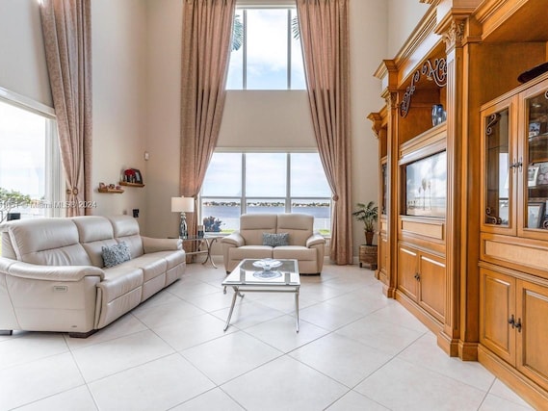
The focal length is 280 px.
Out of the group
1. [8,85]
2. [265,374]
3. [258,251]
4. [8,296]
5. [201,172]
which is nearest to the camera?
[265,374]

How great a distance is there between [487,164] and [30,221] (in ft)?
13.7

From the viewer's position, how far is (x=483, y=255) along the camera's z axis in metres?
2.04

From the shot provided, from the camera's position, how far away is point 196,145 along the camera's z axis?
557 cm

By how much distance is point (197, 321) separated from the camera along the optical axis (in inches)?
111

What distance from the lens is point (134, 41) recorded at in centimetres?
539

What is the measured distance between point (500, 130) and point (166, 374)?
2.93 meters

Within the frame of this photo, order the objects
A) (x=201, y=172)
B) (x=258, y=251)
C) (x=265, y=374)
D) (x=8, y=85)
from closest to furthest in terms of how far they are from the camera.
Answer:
(x=265, y=374) → (x=8, y=85) → (x=258, y=251) → (x=201, y=172)

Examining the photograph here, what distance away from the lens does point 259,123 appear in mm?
5653

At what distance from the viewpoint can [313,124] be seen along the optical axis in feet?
17.9

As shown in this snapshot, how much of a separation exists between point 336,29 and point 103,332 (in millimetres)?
6031

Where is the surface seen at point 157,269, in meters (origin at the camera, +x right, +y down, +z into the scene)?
(-1.47, 0.80, 3.57)

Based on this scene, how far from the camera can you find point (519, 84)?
2043mm

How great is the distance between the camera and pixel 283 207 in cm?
580

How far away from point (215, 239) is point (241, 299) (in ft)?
7.27

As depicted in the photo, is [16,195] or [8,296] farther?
[16,195]

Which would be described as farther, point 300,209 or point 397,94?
point 300,209

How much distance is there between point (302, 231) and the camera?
5247 mm

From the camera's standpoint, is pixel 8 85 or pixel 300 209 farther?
pixel 300 209

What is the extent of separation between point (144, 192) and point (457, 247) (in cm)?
549

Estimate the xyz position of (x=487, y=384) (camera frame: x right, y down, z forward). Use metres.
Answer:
(1.43, 1.19, 1.79)

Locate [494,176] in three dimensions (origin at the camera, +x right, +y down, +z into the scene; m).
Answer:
(1.64, -0.22, 1.99)

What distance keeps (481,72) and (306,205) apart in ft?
12.8
